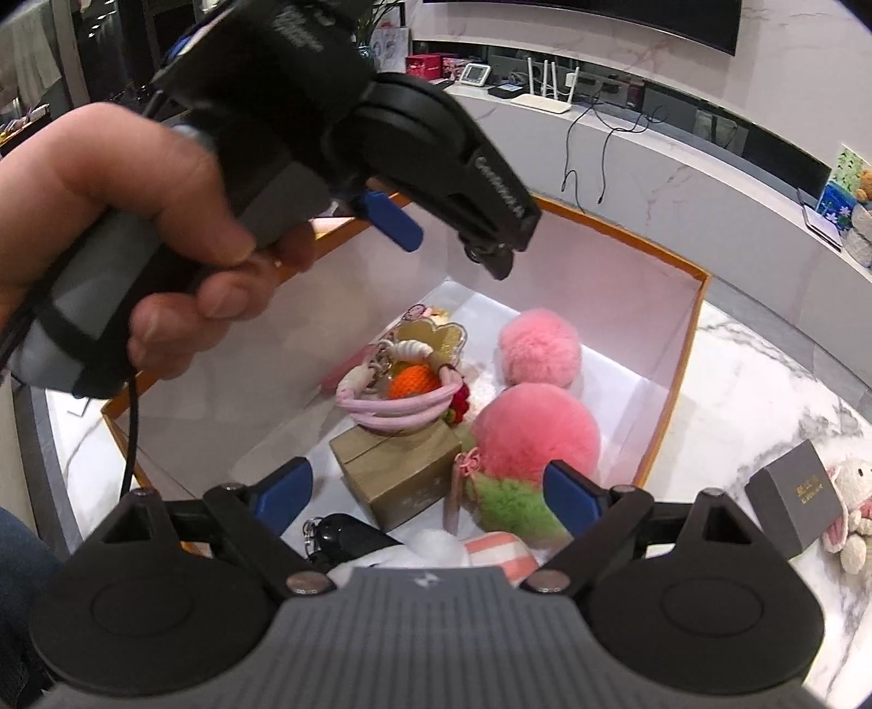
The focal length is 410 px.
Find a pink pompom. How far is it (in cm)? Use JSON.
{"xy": [540, 348], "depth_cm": 27.6}
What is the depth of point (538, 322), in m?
0.288
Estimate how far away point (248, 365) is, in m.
0.236
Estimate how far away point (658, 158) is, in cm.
96.5
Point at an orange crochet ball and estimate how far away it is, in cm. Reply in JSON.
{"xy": [416, 380], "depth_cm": 26.0}
